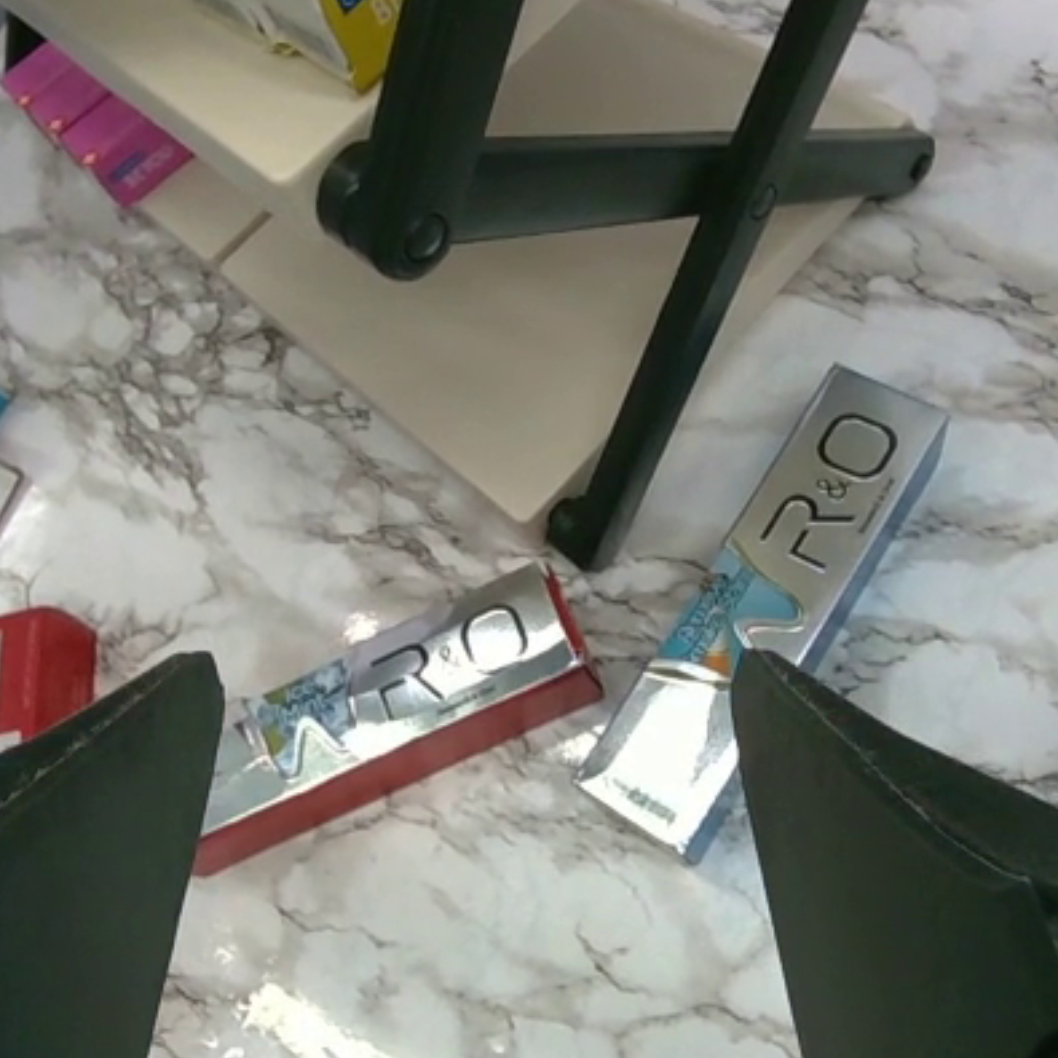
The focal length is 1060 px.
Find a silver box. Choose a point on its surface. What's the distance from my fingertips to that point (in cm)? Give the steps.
Where the fingertips would meet: at (470, 678), depth ≈ 14.9 cm
Silver box: at (807, 545), depth ≈ 37.6 cm
Ahead = object depth - fingertip depth = 37.6 - 14.9 = 22.7 cm
Right of the fingertips ≈ 11.1 cm
Down from the fingertips ≈ -1.7 cm
Total distance = √(ahead² + right² + down²) = √(22.7² + 11.1² + (-1.7)²) = 25.3 cm
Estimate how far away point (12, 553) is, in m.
0.54
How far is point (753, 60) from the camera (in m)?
0.48
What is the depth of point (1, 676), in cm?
45.6
